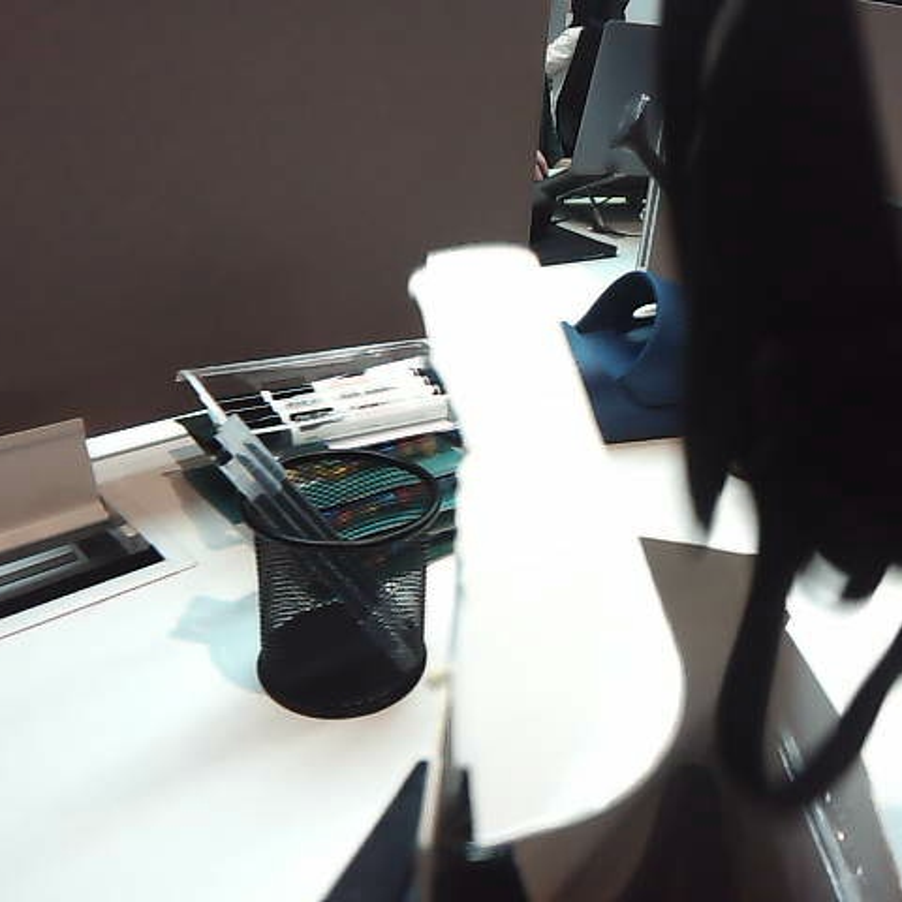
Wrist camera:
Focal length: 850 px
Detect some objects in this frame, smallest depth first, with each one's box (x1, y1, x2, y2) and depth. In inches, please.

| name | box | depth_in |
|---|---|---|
| pen | [216, 410, 415, 669] | 15.2 |
| black mesh pen holder | [242, 451, 442, 718] | 15.5 |
| pen | [269, 380, 442, 413] | 21.6 |
| pen | [289, 395, 449, 440] | 21.7 |
| clear plastic tray | [177, 340, 457, 447] | 21.8 |

